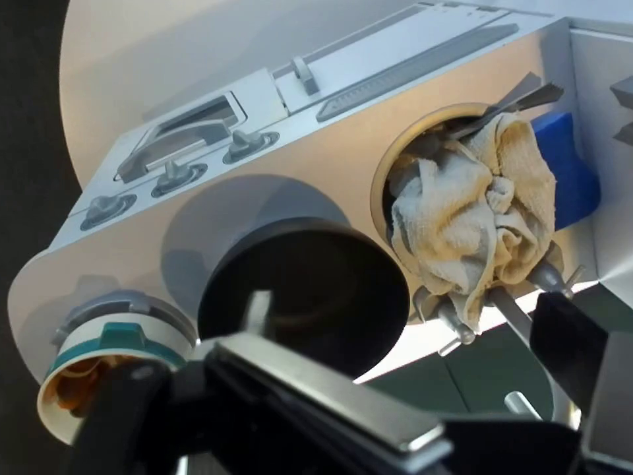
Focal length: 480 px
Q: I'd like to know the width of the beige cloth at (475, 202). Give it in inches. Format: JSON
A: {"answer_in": 6.1}
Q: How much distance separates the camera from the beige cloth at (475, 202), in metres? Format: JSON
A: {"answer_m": 0.437}
